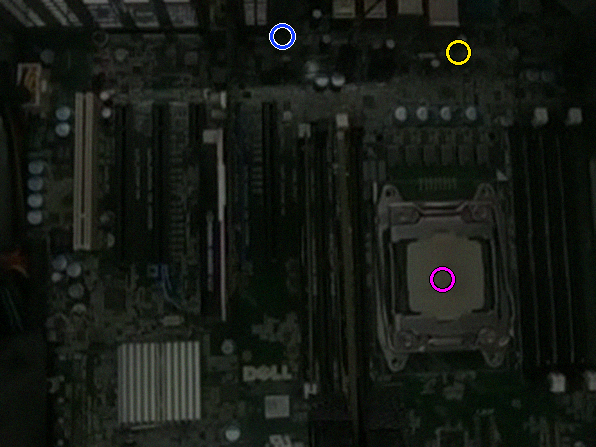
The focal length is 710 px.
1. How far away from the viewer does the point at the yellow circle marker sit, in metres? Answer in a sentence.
It's 0.41 m away.
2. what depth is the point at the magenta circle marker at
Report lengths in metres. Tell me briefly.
Around 0.40 m.
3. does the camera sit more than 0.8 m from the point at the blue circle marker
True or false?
False.
